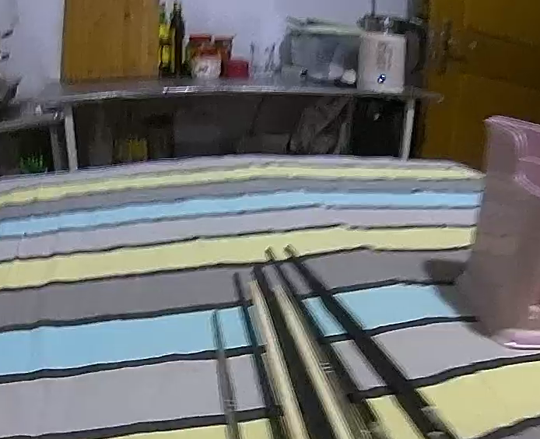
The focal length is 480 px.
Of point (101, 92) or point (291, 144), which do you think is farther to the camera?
point (291, 144)

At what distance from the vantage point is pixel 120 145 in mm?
1520

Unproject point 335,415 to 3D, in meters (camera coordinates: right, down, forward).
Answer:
(0.035, 0.099, 0.229)

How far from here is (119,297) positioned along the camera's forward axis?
32.3cm

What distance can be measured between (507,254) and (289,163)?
38.4 cm

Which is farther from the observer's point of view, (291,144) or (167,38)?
(291,144)

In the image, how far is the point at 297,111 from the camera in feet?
5.616

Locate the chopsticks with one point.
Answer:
(299, 409)

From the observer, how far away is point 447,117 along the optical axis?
1600 millimetres

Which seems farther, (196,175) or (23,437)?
(196,175)

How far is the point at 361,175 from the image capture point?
0.621m

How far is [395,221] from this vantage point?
0.481m

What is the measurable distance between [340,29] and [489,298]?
135.4 centimetres

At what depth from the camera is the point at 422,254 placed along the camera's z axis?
41.0cm

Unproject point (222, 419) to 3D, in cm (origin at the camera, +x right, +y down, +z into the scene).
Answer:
(-2.4, 10.0, 22.5)

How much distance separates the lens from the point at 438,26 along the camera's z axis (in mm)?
1464

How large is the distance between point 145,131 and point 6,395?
1.398 meters

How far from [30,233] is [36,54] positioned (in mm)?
1305
